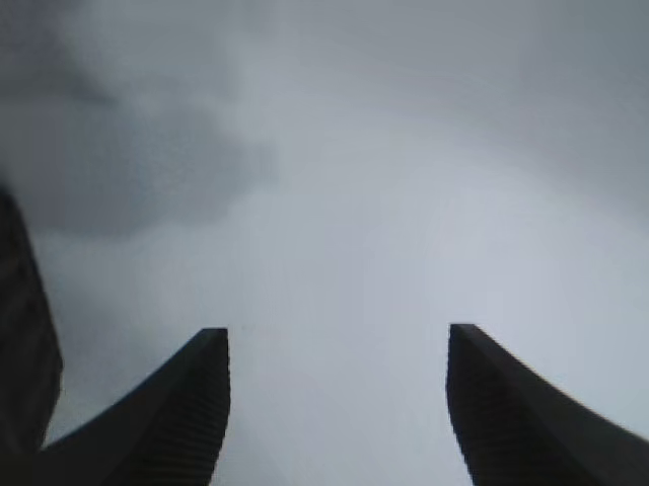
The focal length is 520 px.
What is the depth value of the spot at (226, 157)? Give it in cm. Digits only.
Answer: 28
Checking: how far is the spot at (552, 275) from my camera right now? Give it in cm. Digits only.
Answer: 30
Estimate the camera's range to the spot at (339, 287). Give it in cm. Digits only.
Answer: 29
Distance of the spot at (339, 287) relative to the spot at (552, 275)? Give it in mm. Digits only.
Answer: 124
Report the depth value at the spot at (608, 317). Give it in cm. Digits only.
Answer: 31
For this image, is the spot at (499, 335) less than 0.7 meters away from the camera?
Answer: yes
